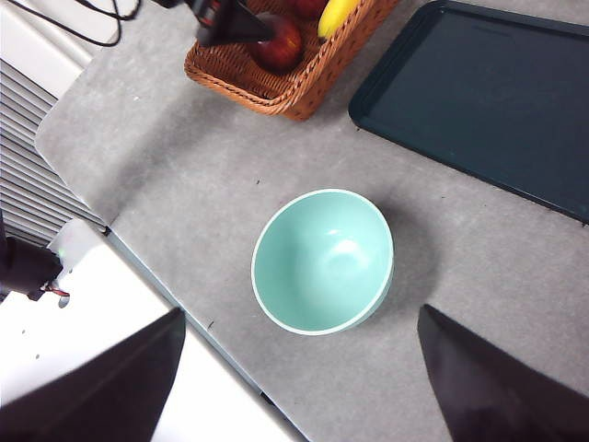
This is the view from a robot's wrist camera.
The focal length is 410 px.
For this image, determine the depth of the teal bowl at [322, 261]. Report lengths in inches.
around 15.0 inches
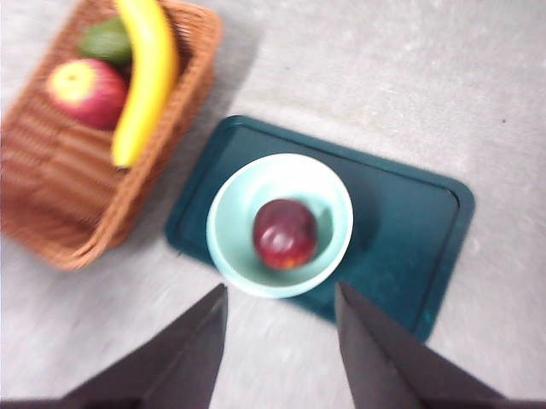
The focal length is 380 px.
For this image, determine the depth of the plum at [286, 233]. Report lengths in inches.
around 12.0 inches
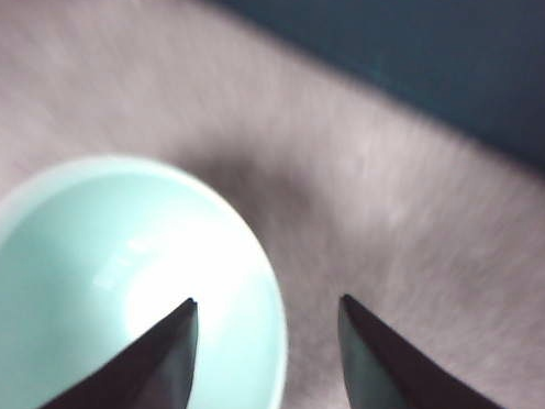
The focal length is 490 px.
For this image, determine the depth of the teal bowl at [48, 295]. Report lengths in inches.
around 8.0 inches
